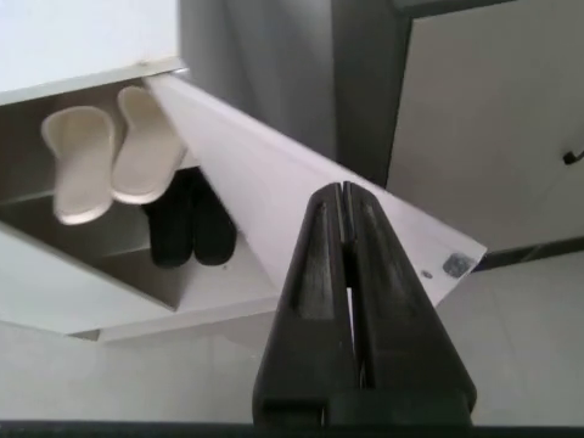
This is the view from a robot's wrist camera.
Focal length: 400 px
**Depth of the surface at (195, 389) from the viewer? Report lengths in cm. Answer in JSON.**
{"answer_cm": 104.0}

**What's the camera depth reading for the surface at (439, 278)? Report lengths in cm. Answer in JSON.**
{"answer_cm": 25.6}

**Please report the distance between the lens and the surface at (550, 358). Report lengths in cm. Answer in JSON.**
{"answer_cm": 95.9}

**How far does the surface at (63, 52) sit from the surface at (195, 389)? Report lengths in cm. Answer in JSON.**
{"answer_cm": 92.4}

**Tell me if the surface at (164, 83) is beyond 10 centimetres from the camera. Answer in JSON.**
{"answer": true}

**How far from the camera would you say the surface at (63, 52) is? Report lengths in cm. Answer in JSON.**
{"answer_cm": 32.0}

